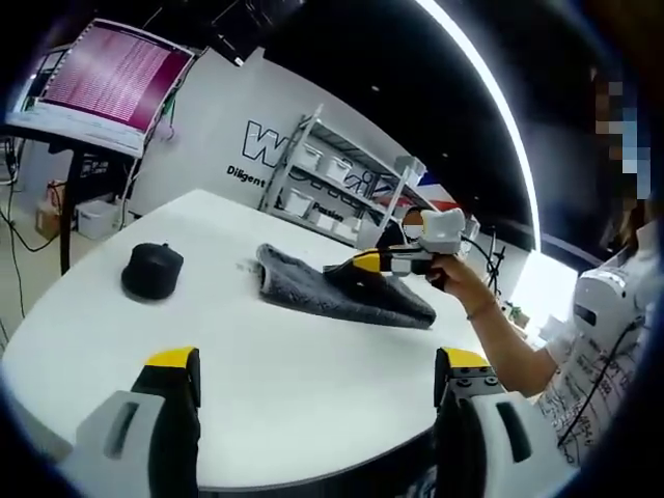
depth to point (178, 135): 6.2 feet.
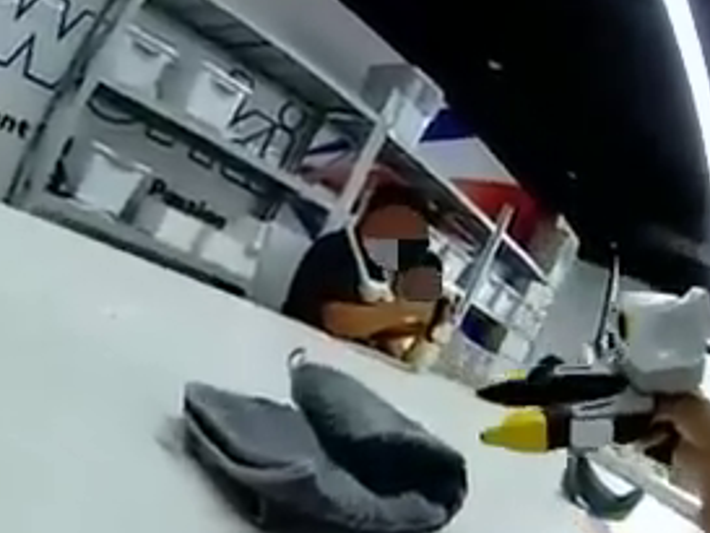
depth to point (139, 97): 7.2 feet.
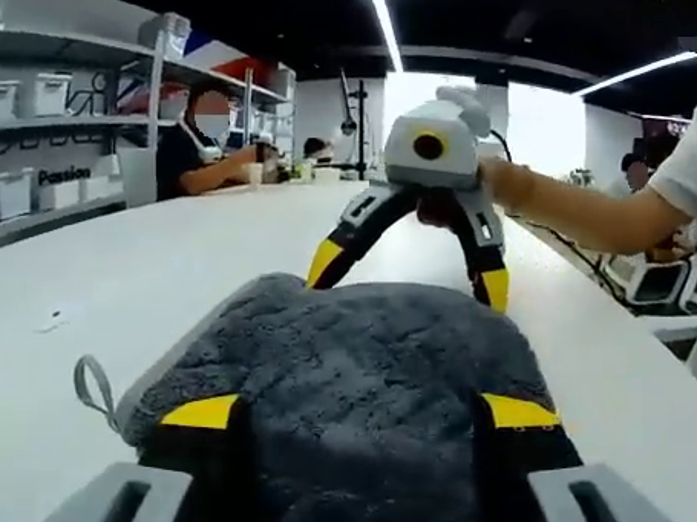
depth to point (210, 190): 4.2 feet.
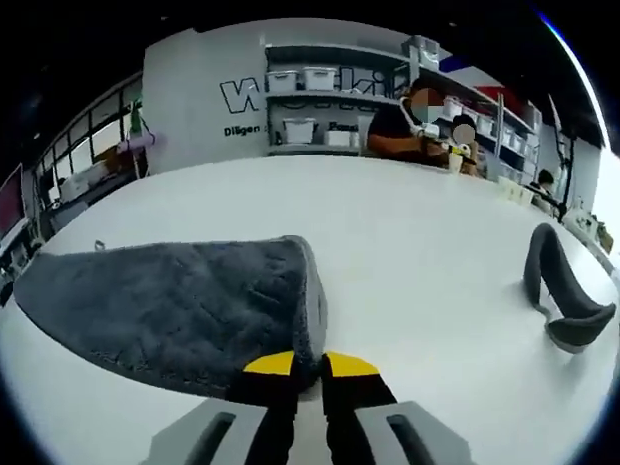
depth to point (173, 152): 7.1 feet.
